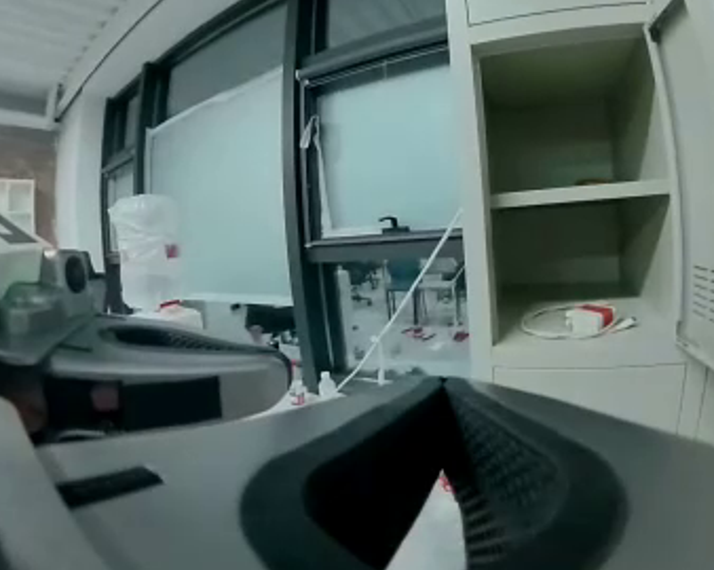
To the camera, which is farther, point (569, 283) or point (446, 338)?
point (446, 338)

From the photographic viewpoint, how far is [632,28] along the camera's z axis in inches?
8.68

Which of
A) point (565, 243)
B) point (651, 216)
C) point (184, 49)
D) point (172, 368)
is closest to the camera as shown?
point (172, 368)

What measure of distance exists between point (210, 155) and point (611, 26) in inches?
85.55

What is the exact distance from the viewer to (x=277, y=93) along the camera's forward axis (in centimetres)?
154.1

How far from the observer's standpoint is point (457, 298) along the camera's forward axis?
4.664 ft

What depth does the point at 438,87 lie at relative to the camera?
1.084 metres

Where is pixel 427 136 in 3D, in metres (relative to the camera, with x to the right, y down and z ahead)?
(0.263, -0.588, 1.151)

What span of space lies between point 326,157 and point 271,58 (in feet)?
2.699

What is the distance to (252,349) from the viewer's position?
0.157 m

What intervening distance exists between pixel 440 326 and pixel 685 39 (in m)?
1.426

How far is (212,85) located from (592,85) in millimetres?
2355

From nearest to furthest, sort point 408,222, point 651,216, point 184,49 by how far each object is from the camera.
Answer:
point 651,216 < point 408,222 < point 184,49

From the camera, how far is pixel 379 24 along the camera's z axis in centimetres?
124.9

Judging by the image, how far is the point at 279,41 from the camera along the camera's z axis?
156.6 centimetres

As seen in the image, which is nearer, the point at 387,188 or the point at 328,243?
the point at 387,188

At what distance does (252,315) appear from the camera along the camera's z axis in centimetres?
197.0

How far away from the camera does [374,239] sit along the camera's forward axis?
1.313 m

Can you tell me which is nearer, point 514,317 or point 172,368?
point 172,368

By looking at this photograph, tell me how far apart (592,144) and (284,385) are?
805 millimetres

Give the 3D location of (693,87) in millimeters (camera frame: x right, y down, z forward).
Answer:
(341, -196, 170)

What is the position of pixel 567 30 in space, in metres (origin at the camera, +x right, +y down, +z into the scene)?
(0.255, -0.324, 0.266)

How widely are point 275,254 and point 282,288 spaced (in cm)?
17.7
